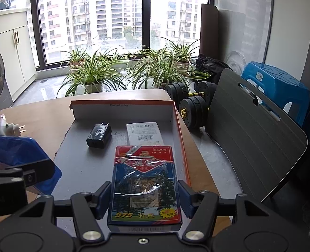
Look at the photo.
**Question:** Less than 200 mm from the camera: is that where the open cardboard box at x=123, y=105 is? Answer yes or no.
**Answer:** no

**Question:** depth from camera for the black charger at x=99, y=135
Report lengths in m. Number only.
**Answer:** 0.31

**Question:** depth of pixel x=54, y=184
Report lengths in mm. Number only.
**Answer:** 138

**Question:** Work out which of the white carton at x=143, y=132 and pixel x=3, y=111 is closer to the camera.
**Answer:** white carton at x=143, y=132

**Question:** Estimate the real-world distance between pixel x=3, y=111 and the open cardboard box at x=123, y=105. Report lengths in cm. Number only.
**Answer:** 44

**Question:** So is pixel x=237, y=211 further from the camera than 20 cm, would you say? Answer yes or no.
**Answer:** no

